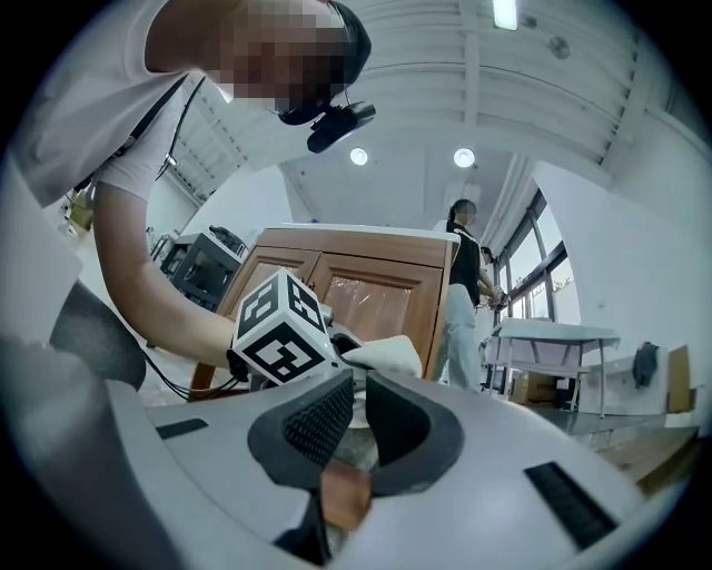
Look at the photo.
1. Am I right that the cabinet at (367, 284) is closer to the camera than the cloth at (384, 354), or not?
No
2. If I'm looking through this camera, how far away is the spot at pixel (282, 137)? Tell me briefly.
About 198.7cm from the camera.
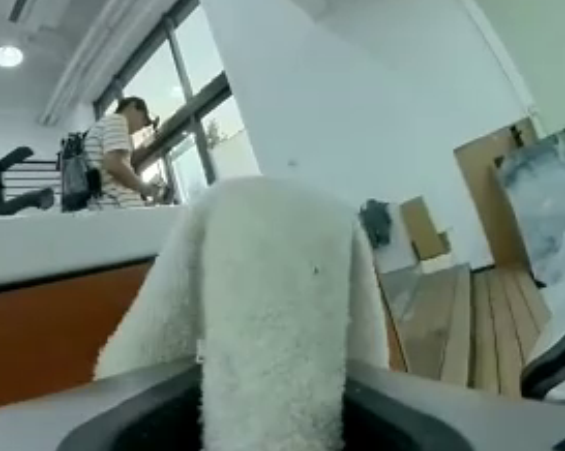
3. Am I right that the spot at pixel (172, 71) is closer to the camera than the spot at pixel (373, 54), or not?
No
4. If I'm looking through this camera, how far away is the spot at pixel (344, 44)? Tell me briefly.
About 267.4cm from the camera.
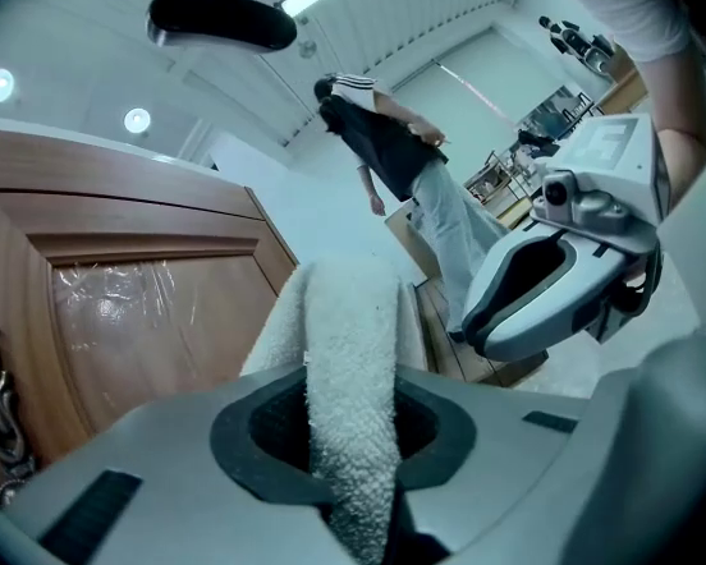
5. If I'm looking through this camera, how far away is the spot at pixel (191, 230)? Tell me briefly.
About 13.7cm from the camera.
